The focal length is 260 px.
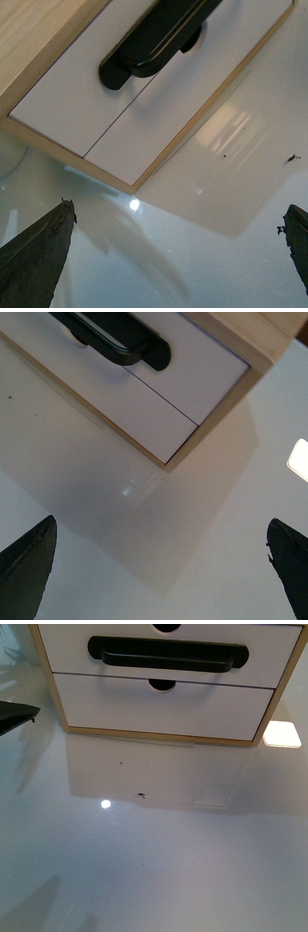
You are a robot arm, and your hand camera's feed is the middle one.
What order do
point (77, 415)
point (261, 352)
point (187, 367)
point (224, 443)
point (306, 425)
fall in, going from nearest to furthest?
point (261, 352)
point (187, 367)
point (77, 415)
point (224, 443)
point (306, 425)

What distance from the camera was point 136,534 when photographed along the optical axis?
0.323 metres

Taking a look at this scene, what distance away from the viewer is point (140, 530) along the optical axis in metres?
0.326

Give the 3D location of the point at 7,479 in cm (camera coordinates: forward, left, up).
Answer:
(30.0, 17.8, -1.6)

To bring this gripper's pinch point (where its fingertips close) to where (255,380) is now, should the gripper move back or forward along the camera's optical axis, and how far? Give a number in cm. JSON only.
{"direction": "forward", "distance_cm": 8.3}

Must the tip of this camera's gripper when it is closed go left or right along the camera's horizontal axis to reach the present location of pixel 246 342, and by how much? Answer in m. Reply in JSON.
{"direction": "right", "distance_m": 0.058}

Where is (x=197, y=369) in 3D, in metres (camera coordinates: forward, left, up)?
(0.203, -0.034, 0.076)

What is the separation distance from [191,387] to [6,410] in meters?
0.254

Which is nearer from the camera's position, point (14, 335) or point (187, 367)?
point (187, 367)

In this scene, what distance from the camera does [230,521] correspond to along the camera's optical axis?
1.209ft

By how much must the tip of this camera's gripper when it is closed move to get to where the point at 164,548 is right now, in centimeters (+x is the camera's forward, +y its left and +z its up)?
(22.7, -1.1, -8.2)

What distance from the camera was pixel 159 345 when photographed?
0.204 m

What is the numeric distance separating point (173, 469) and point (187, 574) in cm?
13.6

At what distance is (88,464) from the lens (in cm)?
33.5

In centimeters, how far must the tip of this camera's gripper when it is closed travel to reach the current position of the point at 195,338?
14.7

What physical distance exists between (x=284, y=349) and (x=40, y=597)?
202mm

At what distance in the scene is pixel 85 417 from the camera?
0.358 m

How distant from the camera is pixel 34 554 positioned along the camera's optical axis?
79 millimetres

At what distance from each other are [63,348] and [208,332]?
179 millimetres

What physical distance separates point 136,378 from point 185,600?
10.40 inches

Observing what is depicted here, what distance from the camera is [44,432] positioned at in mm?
333

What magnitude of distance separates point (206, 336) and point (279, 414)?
356 mm

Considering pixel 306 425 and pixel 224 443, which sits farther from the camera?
pixel 306 425

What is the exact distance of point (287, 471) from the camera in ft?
1.431

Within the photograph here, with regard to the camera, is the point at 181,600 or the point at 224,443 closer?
the point at 181,600

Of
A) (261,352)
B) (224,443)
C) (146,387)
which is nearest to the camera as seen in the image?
(261,352)

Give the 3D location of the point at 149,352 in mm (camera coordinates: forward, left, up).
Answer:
(213, 4, 94)
